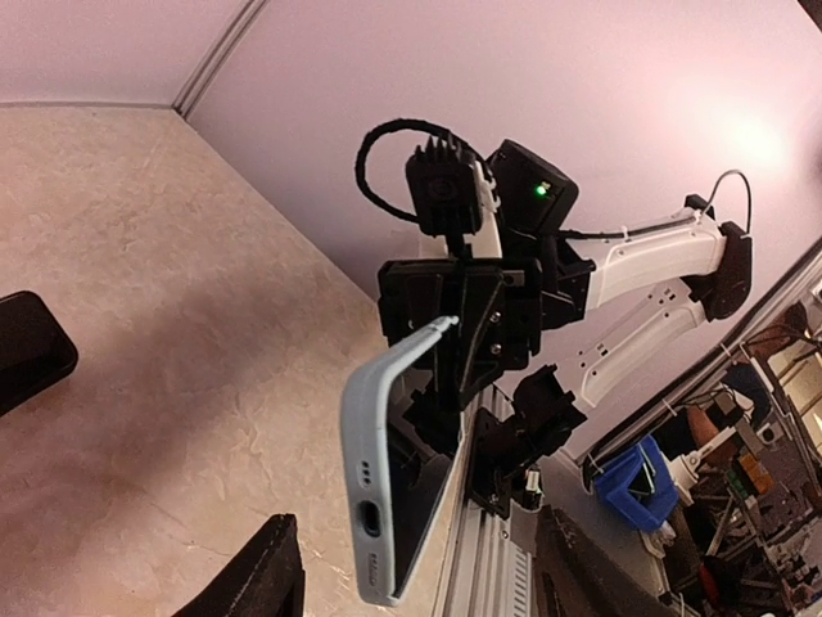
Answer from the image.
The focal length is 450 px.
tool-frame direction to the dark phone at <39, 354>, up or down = down
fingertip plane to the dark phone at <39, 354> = 13.6 cm
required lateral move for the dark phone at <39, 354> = left
